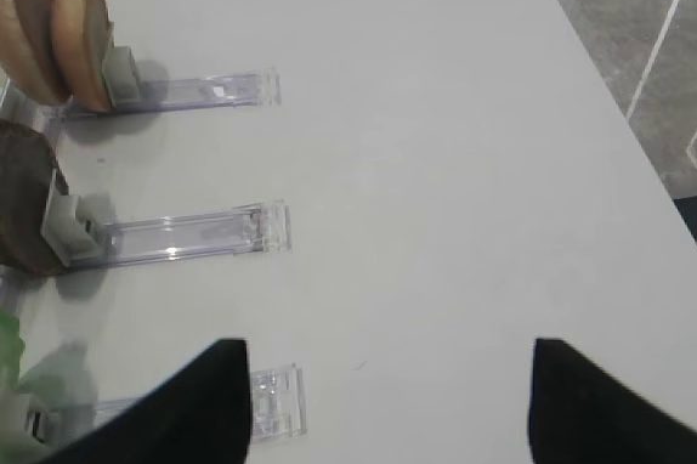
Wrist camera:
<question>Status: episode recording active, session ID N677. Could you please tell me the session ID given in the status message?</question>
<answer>Session ID N677</answer>
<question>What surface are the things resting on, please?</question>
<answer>They are resting on a smooth, white or pale grey tabletop.</answer>
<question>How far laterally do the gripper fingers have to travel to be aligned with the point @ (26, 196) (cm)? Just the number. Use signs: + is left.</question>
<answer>20.6</answer>
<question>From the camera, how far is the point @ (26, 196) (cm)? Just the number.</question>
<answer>34.0</answer>
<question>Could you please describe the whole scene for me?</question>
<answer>A pale tabletop holds three clear plastic tracks with light-coloured blocks on them, next to rounded tan and dark brown items and something green at the left edge. Two dark gripper fingers reach in from the bottom, and a grey floor with pale lines shows at the upper right.</answer>
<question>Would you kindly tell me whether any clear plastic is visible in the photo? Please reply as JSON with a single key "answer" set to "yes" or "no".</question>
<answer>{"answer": "yes"}</answer>
